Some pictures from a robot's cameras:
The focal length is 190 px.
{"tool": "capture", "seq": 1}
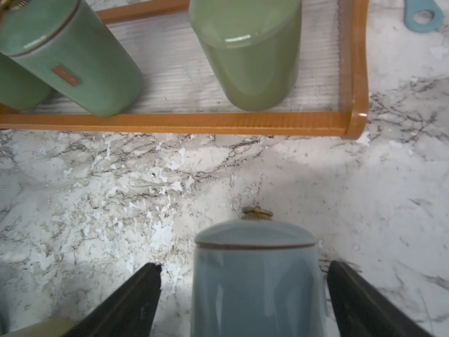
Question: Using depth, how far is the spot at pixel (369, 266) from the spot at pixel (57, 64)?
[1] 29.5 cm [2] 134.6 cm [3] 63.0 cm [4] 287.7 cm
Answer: [1]

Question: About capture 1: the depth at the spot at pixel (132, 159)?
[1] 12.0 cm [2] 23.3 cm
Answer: [2]

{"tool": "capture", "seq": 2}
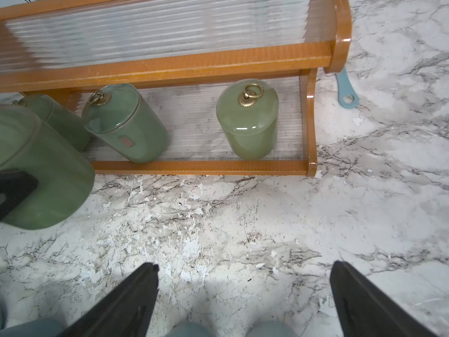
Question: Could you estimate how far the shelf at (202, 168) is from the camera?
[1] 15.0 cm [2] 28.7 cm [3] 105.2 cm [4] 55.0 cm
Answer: [2]

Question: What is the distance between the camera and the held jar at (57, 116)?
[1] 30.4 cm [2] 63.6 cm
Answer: [1]

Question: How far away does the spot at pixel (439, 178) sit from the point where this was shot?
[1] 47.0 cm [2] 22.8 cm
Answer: [2]

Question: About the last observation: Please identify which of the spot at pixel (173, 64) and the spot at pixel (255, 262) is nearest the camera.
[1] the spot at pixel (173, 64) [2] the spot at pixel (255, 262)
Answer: [1]

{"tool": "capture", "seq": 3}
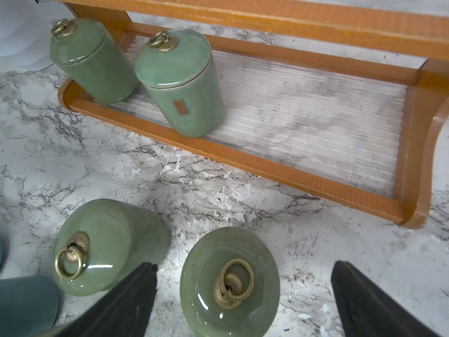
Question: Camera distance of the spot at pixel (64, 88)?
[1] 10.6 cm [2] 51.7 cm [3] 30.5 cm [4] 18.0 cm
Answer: [3]

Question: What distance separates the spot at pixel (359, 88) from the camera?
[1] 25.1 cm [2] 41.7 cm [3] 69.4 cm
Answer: [1]

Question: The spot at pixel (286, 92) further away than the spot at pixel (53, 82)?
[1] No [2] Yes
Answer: [1]

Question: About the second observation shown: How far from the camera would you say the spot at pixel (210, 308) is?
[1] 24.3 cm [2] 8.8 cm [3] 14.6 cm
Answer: [1]

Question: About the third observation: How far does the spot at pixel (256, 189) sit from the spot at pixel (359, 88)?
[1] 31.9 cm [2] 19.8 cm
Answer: [2]

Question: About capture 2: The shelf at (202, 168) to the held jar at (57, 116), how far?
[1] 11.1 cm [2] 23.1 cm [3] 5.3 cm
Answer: [2]

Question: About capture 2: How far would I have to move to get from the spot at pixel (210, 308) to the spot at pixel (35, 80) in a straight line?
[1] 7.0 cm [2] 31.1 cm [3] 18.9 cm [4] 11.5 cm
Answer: [2]

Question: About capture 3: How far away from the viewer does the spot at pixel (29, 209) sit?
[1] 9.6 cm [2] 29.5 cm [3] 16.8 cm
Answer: [2]

